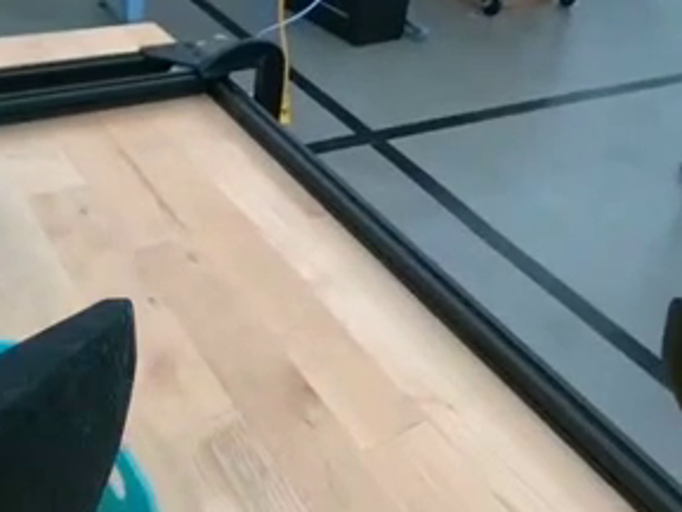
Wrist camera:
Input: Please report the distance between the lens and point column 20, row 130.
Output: 64 cm
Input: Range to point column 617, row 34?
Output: 374 cm
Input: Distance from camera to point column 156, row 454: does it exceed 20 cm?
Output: yes
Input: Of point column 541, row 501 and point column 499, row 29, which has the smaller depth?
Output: point column 541, row 501
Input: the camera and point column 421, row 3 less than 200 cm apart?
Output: no
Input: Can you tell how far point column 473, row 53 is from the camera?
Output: 328 cm
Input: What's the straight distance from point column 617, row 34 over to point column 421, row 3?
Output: 99 cm
